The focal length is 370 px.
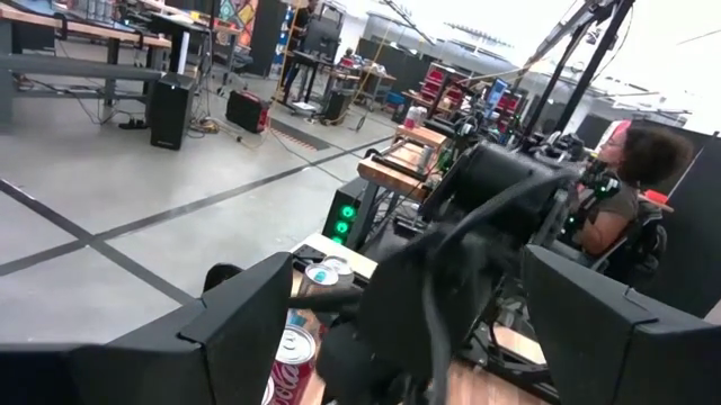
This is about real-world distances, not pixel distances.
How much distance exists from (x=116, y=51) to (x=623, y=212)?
4183 mm

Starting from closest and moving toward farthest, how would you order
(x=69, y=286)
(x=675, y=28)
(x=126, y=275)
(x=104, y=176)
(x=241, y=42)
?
1. (x=69, y=286)
2. (x=126, y=275)
3. (x=104, y=176)
4. (x=675, y=28)
5. (x=241, y=42)

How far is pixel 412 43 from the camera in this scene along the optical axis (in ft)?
17.82

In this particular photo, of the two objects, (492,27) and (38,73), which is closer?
(38,73)

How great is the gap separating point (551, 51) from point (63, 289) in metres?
5.56

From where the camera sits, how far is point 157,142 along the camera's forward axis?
132.93 inches

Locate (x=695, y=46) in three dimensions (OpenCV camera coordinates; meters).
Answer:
(3.832, -1.831, 4.161)

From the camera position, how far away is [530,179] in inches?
9.37

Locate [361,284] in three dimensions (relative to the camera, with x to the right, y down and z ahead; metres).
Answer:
(-0.004, 0.175, 0.812)

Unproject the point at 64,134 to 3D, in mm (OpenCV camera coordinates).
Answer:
(-2446, -585, 2959)

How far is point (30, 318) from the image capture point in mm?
1430

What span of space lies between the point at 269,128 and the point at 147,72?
185.6 centimetres

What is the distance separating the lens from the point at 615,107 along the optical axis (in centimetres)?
469.7

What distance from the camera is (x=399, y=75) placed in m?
5.68

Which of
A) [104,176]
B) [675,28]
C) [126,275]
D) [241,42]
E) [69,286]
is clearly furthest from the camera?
[241,42]

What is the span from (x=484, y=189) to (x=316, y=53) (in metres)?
5.81

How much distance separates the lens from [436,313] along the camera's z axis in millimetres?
187

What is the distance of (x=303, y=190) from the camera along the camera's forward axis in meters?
3.54

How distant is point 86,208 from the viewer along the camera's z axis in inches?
86.09

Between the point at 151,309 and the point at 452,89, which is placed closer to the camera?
the point at 151,309

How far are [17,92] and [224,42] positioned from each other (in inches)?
124.08

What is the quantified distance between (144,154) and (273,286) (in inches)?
141.91

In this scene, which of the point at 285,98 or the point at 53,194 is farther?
the point at 285,98
